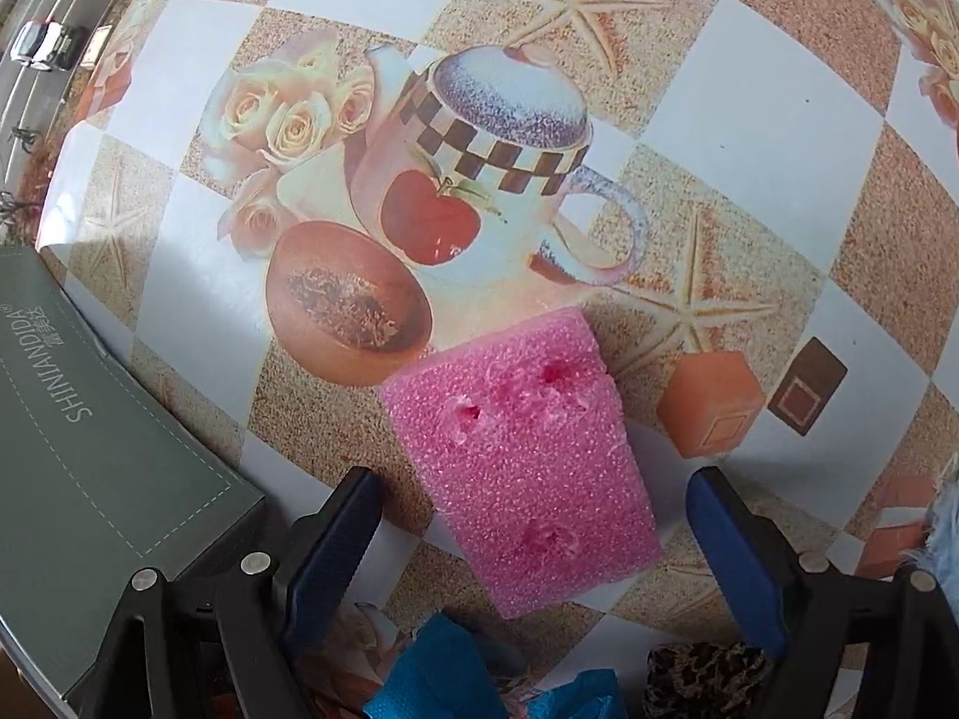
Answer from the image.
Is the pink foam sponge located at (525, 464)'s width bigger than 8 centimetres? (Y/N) N
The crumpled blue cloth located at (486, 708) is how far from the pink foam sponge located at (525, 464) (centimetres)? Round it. Just about 8 centimetres.
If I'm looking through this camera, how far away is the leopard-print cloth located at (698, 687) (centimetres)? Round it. About 11 centimetres.
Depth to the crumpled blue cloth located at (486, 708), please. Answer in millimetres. About 98 millimetres.
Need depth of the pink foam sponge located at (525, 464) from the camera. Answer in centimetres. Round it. Its depth is about 9 centimetres.
